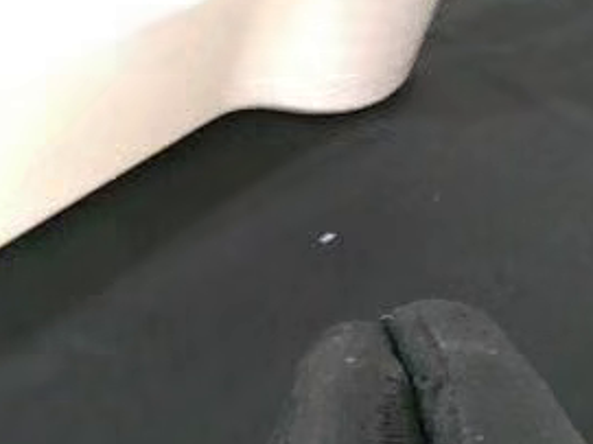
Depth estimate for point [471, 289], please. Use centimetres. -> Estimated at 23.8 cm.
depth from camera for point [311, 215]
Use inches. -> Its depth is about 9.7 in.
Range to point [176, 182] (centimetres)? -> It's 24.4 cm away.
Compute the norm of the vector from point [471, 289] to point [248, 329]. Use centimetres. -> approx 6.3 cm
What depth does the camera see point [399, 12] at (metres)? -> About 0.246 m.
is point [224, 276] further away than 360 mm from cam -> no
